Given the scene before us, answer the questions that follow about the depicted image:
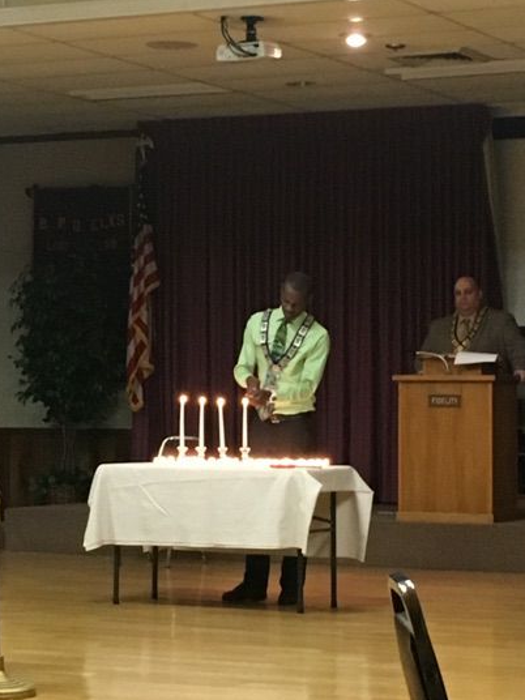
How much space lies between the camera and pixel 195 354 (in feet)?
45.9

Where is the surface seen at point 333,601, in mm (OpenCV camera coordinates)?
(378, 1334, 9412)

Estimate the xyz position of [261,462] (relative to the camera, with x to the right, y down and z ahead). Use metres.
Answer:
(0.00, 0.59, 9.21)

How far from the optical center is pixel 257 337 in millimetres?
9906

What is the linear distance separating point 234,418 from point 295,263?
1.31 metres

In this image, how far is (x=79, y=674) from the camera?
744 cm

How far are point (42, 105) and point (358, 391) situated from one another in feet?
10.5

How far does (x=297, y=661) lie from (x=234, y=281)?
644cm

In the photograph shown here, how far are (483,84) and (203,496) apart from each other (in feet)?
14.5

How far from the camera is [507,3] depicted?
9072mm

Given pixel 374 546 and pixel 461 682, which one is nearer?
pixel 461 682

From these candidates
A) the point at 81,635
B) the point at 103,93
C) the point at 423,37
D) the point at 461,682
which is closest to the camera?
the point at 461,682

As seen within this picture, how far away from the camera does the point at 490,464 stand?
37.0 ft

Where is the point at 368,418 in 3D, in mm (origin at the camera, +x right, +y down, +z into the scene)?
(804, 518, 13392)

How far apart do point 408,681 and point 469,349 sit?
360 inches

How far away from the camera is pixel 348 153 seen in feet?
44.4

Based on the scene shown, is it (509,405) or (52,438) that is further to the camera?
(52,438)

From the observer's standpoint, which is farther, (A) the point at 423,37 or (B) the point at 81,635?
(A) the point at 423,37

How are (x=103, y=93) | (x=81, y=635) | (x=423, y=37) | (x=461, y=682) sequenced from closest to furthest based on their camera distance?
(x=461, y=682), (x=81, y=635), (x=423, y=37), (x=103, y=93)

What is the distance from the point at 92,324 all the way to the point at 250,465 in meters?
5.27

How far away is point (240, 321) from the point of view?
546 inches

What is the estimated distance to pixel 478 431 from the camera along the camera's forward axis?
1130 centimetres

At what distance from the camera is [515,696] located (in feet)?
22.8
